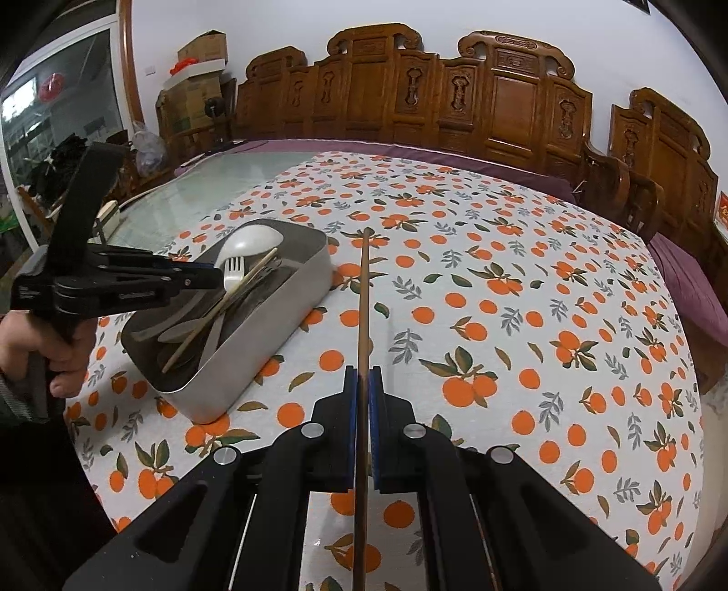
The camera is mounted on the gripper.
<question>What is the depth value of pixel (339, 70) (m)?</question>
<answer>1.086 m</answer>
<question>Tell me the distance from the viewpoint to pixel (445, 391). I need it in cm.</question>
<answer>20.4 cm</answer>
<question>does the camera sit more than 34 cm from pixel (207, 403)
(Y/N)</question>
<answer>N</answer>
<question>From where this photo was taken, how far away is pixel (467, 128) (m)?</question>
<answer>0.976 m</answer>
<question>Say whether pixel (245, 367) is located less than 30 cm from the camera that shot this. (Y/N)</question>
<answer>Y</answer>
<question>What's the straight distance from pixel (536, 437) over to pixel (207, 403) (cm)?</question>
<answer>24.7 cm</answer>
